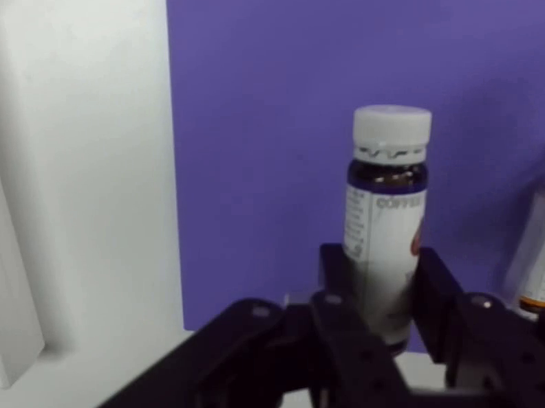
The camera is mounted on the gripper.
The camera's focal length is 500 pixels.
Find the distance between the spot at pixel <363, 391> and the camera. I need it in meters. Around 0.085 meters
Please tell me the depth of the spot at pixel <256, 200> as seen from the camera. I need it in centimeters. Around 26.3 centimeters
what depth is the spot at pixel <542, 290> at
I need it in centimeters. Around 23.3 centimeters
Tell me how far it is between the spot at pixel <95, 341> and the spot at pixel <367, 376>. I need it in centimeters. Around 26.2 centimeters
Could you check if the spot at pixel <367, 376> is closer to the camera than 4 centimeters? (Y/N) N
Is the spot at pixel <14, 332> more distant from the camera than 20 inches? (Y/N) N
